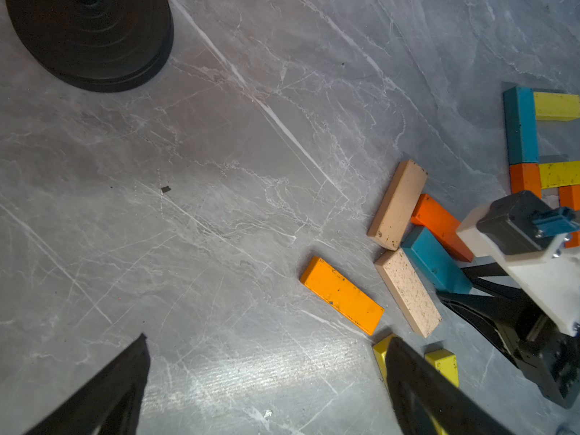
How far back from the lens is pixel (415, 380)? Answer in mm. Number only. 84
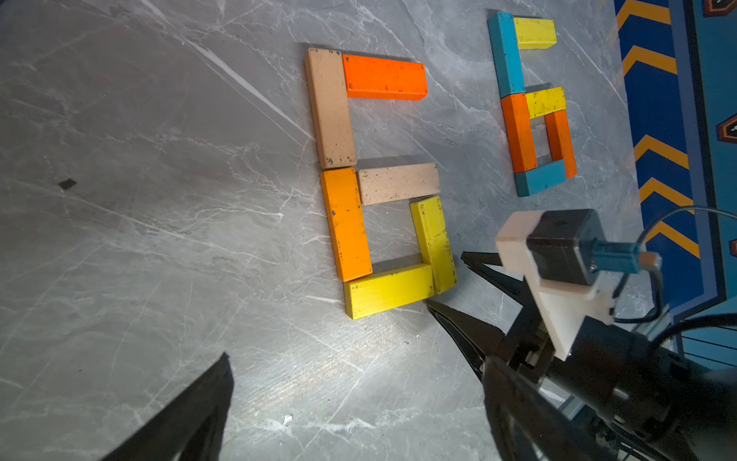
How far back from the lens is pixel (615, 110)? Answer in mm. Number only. 466
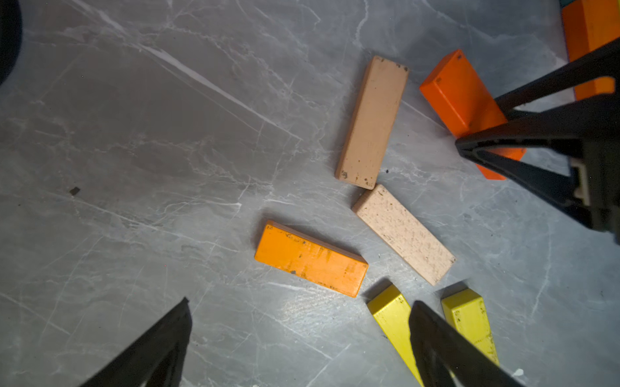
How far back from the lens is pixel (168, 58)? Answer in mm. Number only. 159
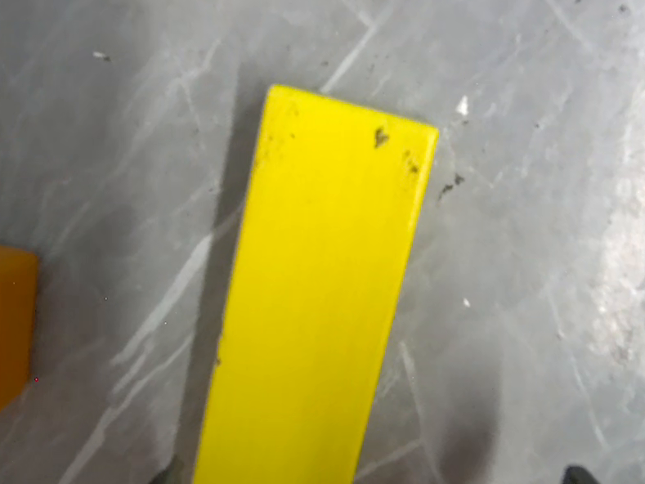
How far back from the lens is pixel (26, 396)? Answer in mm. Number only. 127
